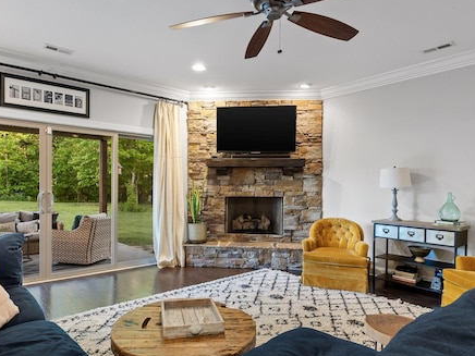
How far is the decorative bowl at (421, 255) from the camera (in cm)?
411.7
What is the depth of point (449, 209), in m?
3.97
